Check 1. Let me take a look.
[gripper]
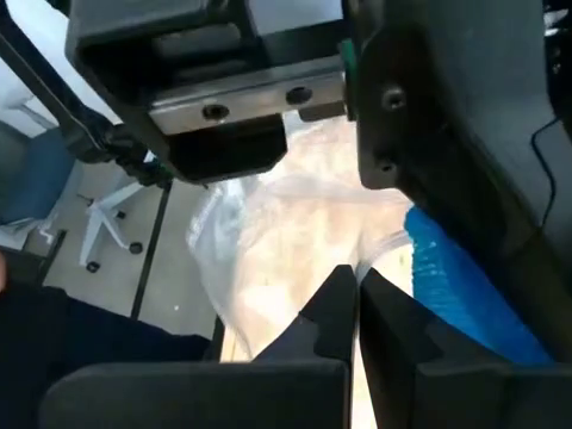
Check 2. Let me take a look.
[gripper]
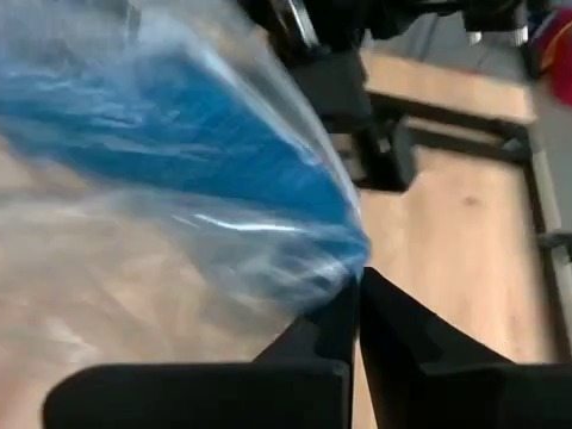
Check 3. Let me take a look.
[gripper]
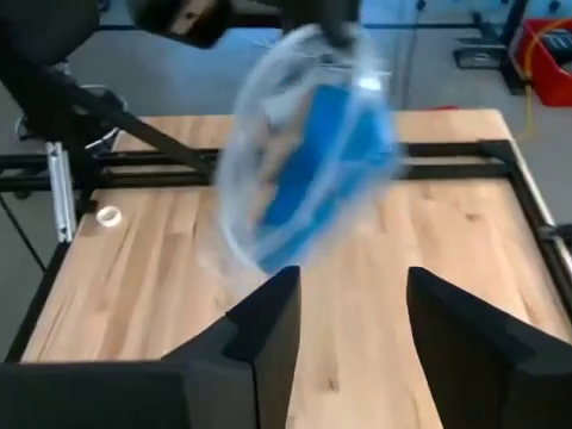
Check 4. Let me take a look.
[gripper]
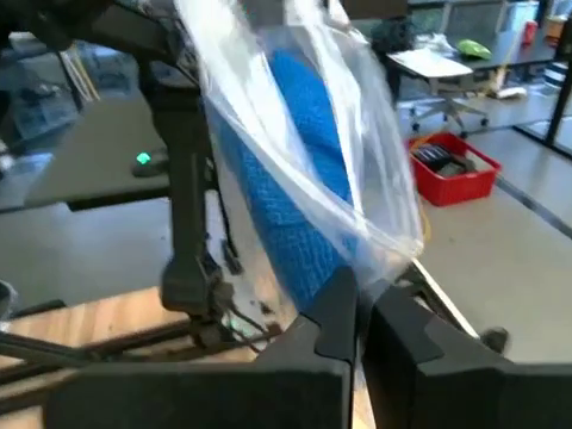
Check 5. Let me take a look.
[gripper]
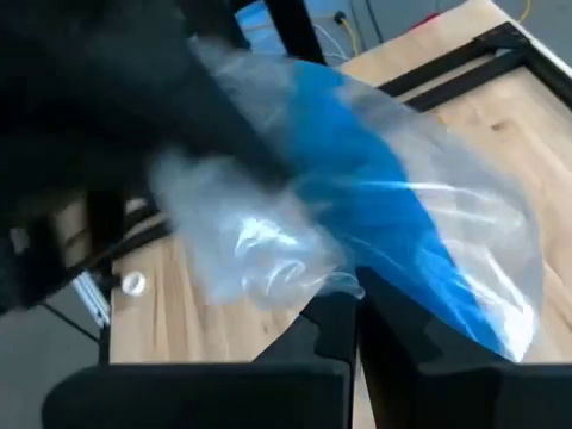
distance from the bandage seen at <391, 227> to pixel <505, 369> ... 8.0 cm.
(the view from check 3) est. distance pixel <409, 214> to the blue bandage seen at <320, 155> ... 48.8 cm.
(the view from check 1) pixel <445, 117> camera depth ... 6.6 cm.
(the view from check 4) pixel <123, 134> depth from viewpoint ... 102.9 cm.
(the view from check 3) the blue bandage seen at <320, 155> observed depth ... 16.6 cm.
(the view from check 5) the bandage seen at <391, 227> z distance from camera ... 11.2 cm.
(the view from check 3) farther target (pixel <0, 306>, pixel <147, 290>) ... Pixel <0, 306>.
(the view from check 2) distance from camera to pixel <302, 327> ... 6.9 cm.
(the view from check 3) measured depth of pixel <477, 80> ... 220.4 cm.
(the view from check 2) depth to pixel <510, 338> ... 44.0 cm.
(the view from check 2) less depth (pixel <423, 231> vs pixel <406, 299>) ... Pixel <406, 299>.
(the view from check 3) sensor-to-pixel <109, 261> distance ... 60.6 cm.
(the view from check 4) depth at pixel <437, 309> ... 64.3 cm.
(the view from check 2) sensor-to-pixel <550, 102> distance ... 197.6 cm.
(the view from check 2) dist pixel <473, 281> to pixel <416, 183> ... 15.6 cm.
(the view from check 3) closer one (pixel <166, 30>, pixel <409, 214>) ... Pixel <166, 30>.
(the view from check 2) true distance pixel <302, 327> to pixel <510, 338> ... 47.6 cm.
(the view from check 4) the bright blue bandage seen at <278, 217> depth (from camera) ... 11.8 cm.
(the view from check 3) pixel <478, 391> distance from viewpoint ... 6.5 cm.
